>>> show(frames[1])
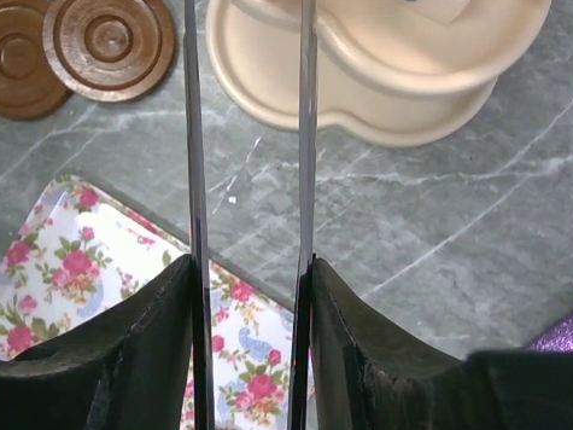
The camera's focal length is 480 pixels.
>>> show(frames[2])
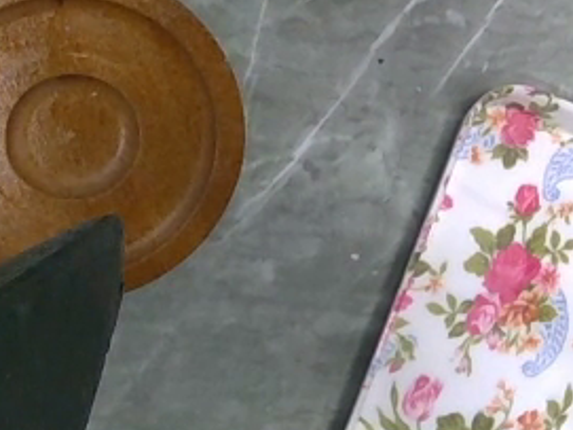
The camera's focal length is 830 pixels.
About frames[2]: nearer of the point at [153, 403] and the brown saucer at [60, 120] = The brown saucer at [60, 120]
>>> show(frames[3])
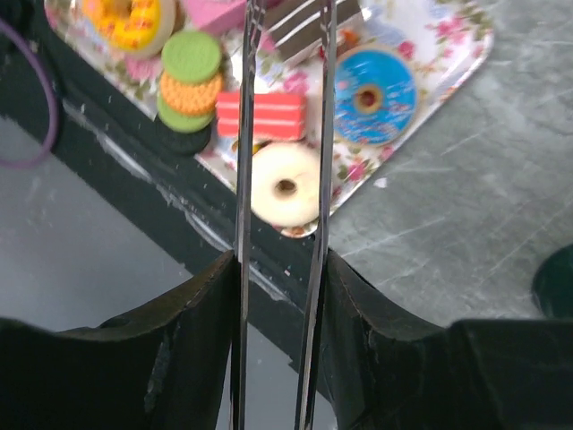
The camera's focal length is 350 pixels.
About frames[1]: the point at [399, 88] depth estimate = 26.4 centimeters
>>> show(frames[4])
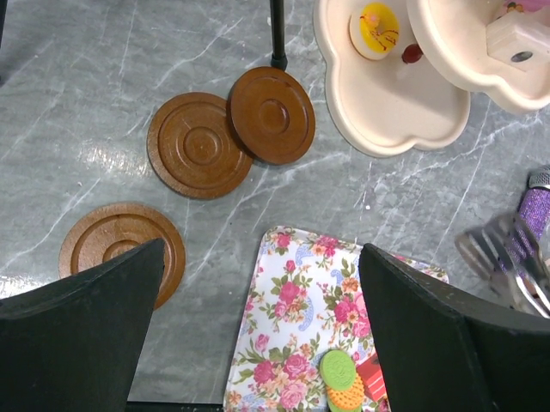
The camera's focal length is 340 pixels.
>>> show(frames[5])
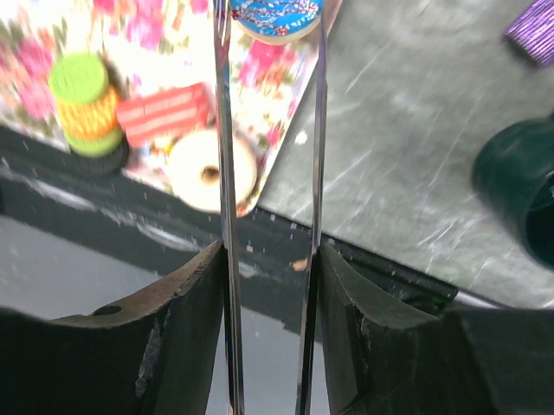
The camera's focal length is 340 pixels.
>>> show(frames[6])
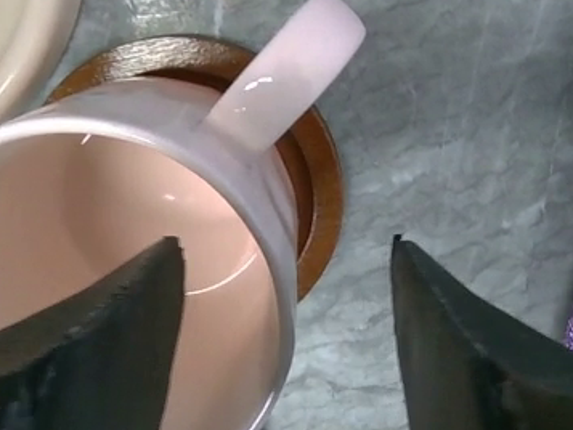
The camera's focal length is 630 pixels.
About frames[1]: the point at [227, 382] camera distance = 43.6 centimeters
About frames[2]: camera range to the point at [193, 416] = 32.0 centimeters
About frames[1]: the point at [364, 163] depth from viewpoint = 42.2 centimeters
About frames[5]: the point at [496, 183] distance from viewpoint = 23.6 centimeters
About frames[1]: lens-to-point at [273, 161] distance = 42.1 centimeters
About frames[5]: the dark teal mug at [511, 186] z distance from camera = 21.5 centimeters
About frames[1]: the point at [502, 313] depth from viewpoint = 43.5 centimeters
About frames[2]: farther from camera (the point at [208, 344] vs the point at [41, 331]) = The point at [208, 344]
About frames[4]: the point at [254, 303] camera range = 37.3 centimeters
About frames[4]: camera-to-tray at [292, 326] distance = 39.0 centimeters
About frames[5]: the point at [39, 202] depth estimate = 33.2 centimeters
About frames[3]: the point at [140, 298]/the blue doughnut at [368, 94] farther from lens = The point at [140, 298]
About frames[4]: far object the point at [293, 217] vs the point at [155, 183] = The point at [293, 217]
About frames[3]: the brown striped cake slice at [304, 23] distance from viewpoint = 23.6 centimeters
